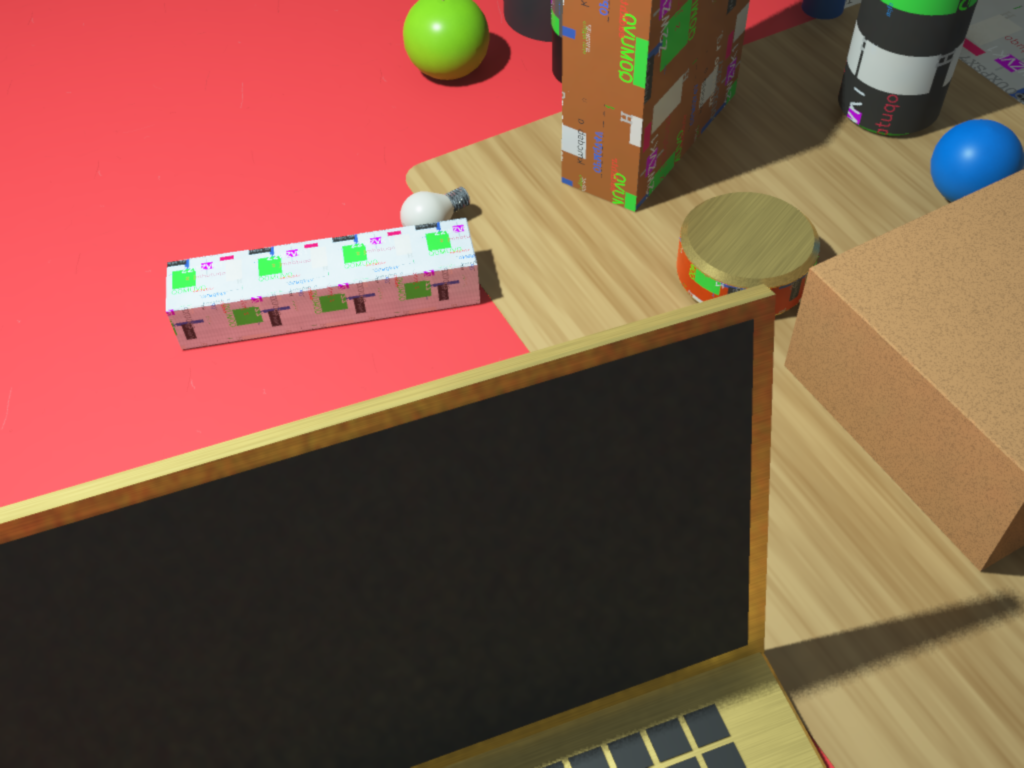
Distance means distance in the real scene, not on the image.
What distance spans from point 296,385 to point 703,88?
344 millimetres

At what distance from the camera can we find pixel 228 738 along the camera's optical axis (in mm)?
432

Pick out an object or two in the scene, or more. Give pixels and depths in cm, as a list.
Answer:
- ball [974, 157]: 68.3 cm
- box [321, 283]: 64.7 cm

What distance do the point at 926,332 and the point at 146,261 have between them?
48.6cm

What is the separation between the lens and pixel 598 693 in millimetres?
493

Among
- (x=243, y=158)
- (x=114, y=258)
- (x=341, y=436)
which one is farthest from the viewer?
(x=243, y=158)

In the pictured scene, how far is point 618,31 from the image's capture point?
63.4 cm

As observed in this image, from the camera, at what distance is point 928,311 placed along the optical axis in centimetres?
55.6

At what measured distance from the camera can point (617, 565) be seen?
0.450m

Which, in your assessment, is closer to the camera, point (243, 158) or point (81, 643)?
point (81, 643)

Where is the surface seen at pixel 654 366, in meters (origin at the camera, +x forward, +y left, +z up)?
(0.398, -0.052, 0.006)

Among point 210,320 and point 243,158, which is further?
point 243,158

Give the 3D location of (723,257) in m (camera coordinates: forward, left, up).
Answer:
(0.652, -0.128, 0.076)

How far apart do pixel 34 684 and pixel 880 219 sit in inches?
22.65

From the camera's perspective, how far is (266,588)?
1.298ft

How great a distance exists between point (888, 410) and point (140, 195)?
0.517m

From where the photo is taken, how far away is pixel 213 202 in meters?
0.751

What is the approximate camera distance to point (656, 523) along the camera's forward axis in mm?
444
